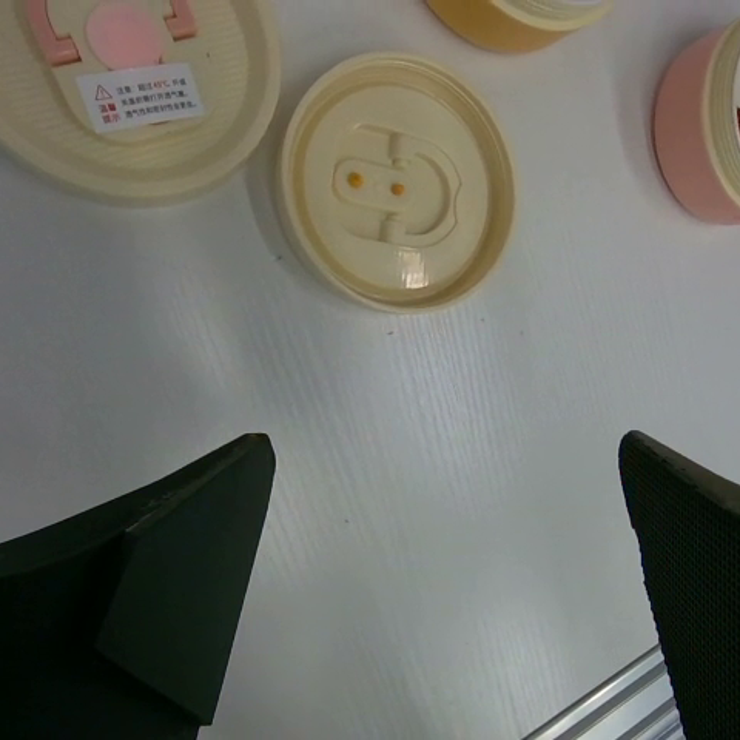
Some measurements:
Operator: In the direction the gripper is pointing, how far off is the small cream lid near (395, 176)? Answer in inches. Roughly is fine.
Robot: 7 inches in the pointing direction.
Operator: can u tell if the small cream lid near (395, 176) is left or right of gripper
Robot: Going by the photo, left.
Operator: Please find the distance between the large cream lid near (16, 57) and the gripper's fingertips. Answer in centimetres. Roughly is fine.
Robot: 20 centimetres, roughly.
